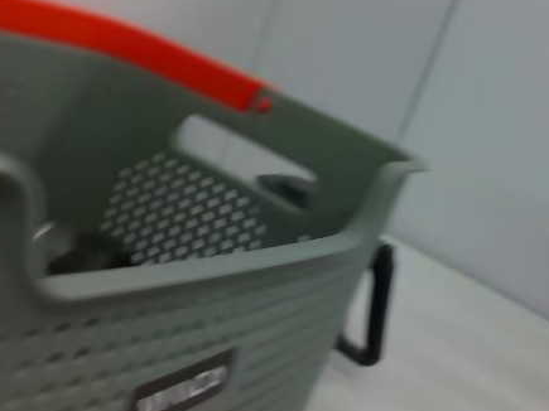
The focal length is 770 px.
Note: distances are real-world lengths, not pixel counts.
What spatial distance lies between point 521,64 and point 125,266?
0.651 meters

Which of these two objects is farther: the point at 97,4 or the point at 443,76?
the point at 443,76

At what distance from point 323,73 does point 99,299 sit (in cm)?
62.3

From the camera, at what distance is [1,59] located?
0.462m

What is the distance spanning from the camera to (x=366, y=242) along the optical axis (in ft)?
1.266

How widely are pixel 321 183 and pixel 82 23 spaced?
0.615 feet

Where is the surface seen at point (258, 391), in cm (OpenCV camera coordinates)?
(-0.7, 8.3, 34.8)

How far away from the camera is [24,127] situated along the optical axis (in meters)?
0.495

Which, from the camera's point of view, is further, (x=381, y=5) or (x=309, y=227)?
(x=381, y=5)

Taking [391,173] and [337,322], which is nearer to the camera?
[391,173]

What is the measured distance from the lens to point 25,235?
18.7 cm

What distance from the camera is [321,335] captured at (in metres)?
0.392

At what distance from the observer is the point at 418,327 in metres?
0.747

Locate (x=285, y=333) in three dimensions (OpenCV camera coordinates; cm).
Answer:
(0.5, 5.7, 34.4)

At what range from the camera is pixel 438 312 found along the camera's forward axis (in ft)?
2.672

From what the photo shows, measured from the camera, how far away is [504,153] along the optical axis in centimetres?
96.5

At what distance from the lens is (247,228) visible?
0.486 m

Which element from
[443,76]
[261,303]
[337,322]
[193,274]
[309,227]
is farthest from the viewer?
[443,76]

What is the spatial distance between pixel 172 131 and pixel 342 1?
34.1 cm

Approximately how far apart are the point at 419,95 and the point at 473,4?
13.6cm

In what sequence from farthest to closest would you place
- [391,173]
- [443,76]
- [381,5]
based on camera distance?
[443,76] → [381,5] → [391,173]

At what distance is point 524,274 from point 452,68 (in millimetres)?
281

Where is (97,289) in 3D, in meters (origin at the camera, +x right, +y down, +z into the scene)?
(-0.048, 0.023, 0.212)
